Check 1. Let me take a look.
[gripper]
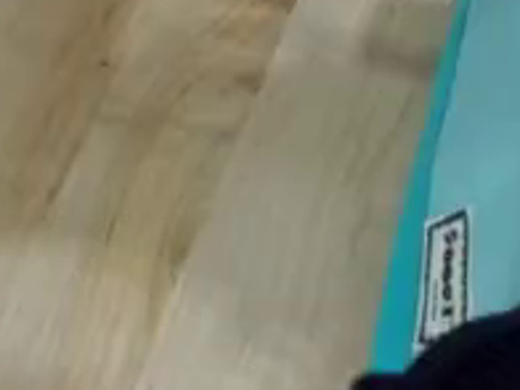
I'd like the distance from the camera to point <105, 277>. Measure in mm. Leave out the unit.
289
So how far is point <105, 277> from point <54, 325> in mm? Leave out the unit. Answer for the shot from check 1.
20
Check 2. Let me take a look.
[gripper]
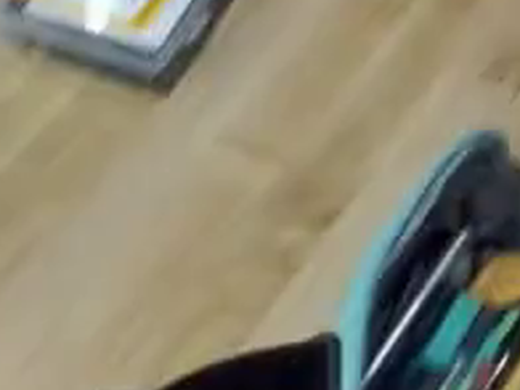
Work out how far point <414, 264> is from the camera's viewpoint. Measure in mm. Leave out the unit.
467
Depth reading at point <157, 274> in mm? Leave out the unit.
525
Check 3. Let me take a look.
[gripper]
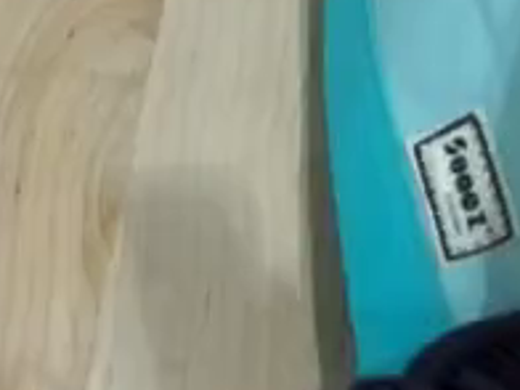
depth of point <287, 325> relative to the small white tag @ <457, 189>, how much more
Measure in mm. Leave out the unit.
39
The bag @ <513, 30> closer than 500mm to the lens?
Yes.
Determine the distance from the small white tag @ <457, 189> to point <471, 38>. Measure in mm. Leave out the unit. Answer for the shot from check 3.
34
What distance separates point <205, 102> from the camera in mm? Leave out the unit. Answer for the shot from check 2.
588
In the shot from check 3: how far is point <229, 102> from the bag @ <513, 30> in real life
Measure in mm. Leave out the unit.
93
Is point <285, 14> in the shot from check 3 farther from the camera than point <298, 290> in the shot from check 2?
No.
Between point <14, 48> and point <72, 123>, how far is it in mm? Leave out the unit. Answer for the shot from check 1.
35
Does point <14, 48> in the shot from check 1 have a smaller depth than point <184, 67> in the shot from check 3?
No.
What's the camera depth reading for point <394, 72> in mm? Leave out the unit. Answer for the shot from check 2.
586
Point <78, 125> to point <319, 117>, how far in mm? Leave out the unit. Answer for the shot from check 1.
76
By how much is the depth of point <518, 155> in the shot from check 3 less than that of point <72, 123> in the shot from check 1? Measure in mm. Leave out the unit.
114
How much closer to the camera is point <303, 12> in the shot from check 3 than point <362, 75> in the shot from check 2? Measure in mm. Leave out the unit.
290
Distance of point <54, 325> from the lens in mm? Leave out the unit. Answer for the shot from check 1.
284
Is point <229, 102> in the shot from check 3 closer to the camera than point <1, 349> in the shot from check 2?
Yes.
